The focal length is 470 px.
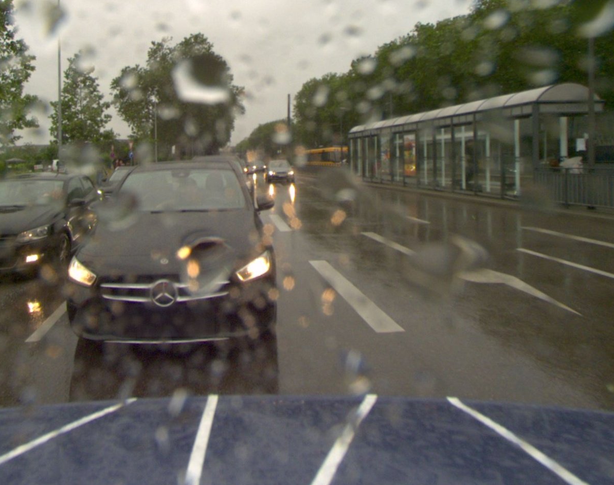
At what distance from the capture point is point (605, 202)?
37.6ft

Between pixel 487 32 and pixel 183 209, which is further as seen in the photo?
pixel 487 32

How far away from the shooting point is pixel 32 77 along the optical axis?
662 inches

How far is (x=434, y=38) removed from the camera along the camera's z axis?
62039 millimetres

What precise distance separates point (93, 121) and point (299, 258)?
24.9 metres

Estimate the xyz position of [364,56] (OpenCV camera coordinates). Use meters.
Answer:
(7.93, -26.87, 67.49)

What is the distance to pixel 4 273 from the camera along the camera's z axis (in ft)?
18.1

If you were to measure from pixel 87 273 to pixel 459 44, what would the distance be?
4664 cm

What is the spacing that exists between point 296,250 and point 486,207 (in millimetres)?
7811

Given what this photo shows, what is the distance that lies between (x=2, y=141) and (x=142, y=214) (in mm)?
15251

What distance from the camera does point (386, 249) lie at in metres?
8.72

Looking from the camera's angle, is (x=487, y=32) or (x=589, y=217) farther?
(x=487, y=32)

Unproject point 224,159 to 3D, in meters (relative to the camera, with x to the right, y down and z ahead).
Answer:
(-2.34, -2.26, 12.69)

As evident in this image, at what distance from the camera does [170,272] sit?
3446 mm

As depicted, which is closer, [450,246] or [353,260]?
[353,260]

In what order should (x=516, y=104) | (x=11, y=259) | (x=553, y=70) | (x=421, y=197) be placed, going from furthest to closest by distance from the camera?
(x=553, y=70), (x=421, y=197), (x=516, y=104), (x=11, y=259)

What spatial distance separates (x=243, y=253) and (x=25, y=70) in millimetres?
18549

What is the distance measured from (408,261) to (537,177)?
285 inches

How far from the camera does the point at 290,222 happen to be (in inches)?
477

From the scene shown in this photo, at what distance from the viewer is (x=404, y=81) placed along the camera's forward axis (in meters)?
63.6

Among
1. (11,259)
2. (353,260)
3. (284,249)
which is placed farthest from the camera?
(284,249)

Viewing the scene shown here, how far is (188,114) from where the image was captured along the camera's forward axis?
54430mm

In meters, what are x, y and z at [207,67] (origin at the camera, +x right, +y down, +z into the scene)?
(-13.16, -22.74, 57.46)
